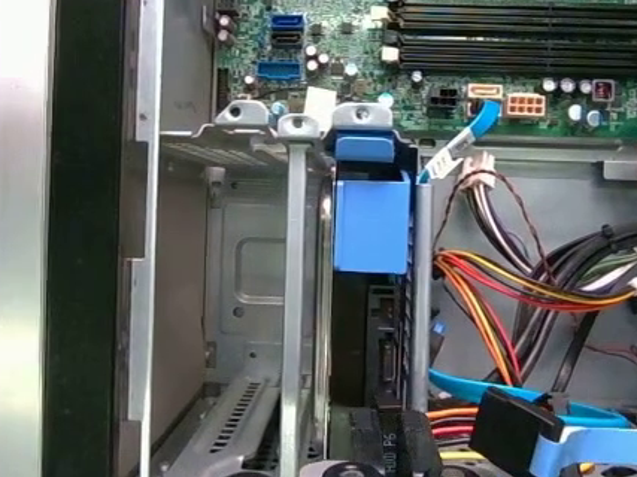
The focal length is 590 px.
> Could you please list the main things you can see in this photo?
I can see an open computer case with a green circuit board, black slots, a metal drive bay, blue plastic parts and several coloured cables.
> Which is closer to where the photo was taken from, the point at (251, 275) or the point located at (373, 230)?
the point located at (373, 230)
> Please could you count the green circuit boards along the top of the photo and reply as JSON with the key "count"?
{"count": 1}
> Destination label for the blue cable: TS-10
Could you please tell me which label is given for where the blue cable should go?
The blue cable should go to the place labelled TS-10.
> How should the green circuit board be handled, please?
Gently, by its edges, with static protection.
